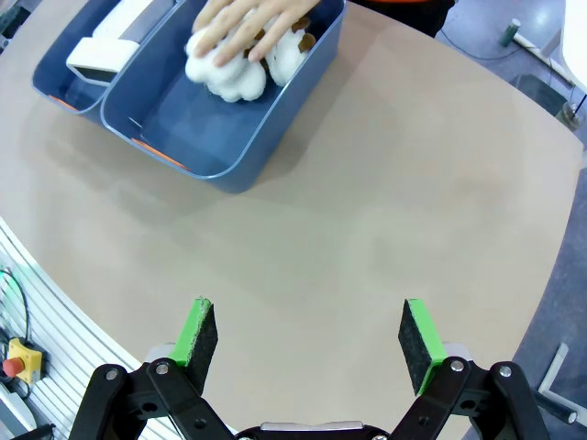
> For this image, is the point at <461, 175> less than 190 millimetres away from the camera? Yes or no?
No.
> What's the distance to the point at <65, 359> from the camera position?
Roughly 535 millimetres from the viewpoint.
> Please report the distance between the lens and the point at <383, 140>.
The depth is 390 millimetres.
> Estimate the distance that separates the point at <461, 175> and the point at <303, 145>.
Roughly 202 millimetres in a straight line.
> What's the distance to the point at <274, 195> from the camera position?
391 millimetres.
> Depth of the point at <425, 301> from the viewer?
359 millimetres from the camera.
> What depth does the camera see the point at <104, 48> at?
Maybe 354 millimetres.
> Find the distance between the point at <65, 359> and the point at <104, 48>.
approx 590 millimetres
